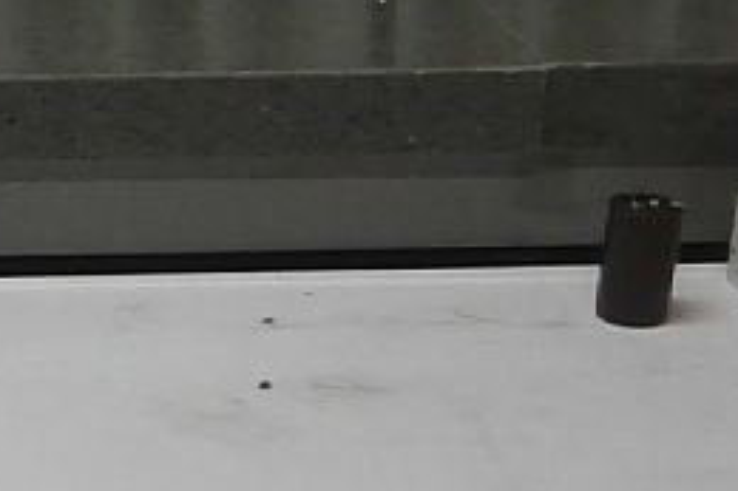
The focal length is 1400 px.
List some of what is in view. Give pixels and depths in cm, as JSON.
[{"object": "dark brown cylinder coupling", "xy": [637, 265], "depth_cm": 57.8}]
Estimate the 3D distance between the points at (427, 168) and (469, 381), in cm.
14.1
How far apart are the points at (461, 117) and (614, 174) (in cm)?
8.7
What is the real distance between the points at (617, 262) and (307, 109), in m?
0.15
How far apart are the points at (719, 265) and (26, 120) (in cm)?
32.2
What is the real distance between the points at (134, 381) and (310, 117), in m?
0.15
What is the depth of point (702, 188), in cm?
65.9
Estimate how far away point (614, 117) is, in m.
0.62
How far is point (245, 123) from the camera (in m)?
0.62
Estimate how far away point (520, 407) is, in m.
0.53
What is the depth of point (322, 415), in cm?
52.3
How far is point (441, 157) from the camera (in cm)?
63.6
